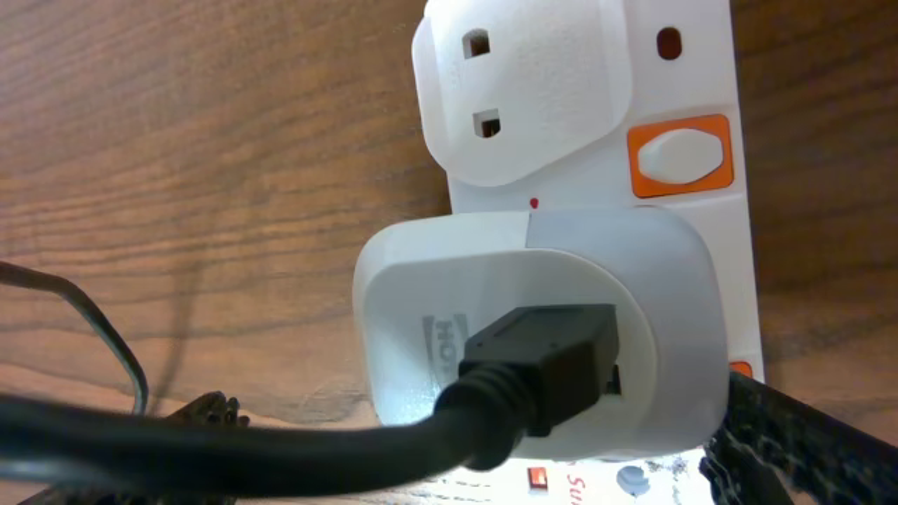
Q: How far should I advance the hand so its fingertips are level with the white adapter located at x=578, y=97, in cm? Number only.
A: 3.2
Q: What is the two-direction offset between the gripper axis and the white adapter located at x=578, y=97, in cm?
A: 2.9 right and 6.0 up
